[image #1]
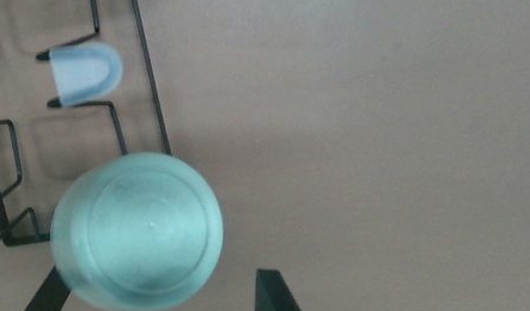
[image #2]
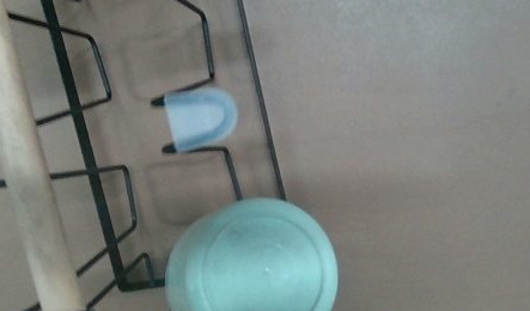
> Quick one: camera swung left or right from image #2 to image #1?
right
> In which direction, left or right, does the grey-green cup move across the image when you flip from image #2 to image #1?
left
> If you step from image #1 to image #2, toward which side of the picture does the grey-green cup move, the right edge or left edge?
right edge
